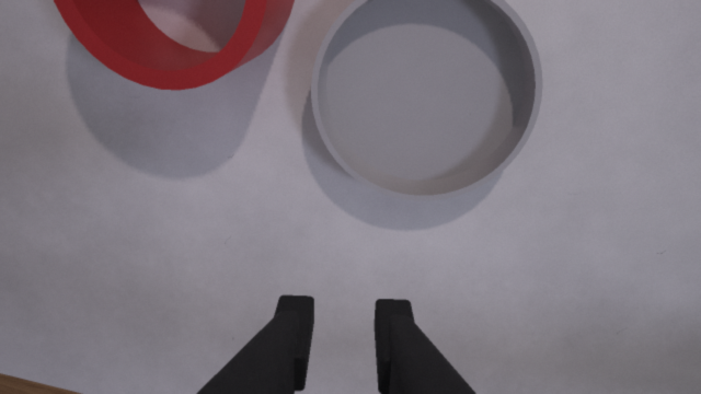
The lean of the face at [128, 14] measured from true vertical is 0 degrees.
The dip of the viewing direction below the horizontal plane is 63 degrees.
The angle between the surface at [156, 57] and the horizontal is 90 degrees.
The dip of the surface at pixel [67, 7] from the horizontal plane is 0 degrees.
